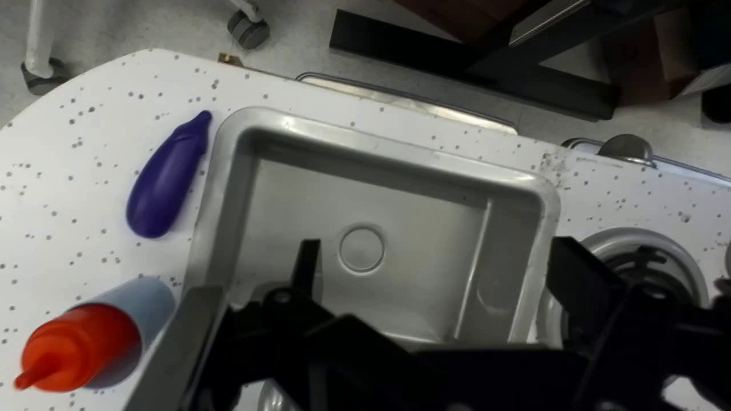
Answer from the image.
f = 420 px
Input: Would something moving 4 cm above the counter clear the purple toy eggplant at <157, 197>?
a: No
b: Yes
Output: b
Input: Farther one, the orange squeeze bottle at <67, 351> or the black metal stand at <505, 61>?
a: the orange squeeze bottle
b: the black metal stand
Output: b
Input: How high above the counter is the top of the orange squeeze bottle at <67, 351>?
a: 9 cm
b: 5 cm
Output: a
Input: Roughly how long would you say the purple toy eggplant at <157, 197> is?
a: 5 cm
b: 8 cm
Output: b
